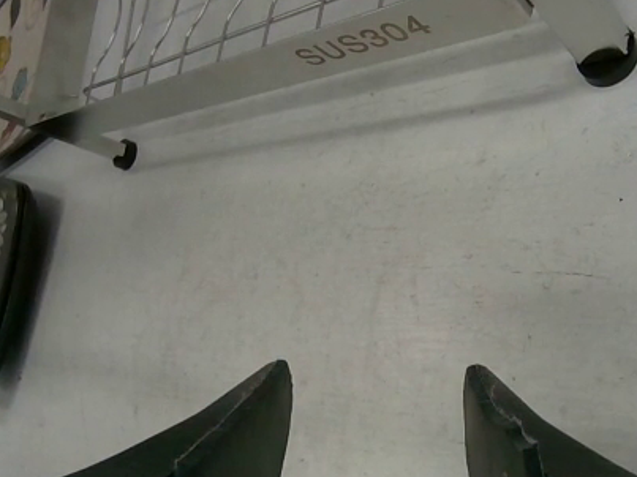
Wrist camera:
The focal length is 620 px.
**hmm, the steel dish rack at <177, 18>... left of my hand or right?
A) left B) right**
A)

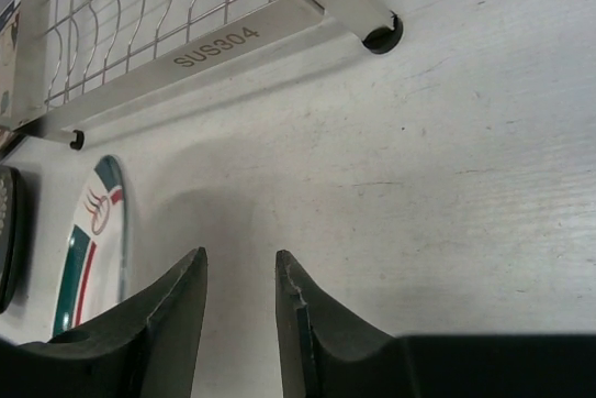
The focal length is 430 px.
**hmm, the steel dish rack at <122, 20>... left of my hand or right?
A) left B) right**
A)

